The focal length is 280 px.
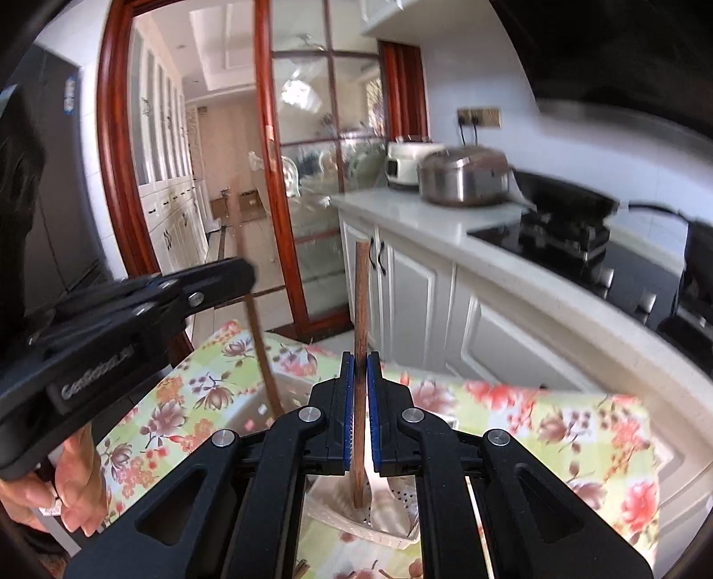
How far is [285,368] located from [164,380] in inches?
9.58

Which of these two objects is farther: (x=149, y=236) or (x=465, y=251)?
(x=149, y=236)

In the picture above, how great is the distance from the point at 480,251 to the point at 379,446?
54.1cm

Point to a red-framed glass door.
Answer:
[311,178]

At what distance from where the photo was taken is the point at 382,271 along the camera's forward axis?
0.989m

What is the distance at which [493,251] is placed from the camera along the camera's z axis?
531 millimetres

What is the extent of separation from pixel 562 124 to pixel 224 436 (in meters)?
1.130

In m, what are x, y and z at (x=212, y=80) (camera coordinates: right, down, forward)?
(-2.260, -3.317, 2.832)

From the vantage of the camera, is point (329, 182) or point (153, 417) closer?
point (153, 417)

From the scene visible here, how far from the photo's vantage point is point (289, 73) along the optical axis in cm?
97.9

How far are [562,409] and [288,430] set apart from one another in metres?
0.392

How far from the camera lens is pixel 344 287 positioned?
1670 mm

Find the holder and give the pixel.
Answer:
(338, 512)

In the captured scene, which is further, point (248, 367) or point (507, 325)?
point (507, 325)

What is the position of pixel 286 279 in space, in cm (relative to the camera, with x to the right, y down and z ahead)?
(-38.8, -8.0, 144.3)

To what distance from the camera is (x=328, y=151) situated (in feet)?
4.151

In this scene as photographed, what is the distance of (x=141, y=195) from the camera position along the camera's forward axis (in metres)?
1.076

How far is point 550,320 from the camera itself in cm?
40.3

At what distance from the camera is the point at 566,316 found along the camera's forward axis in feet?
1.151
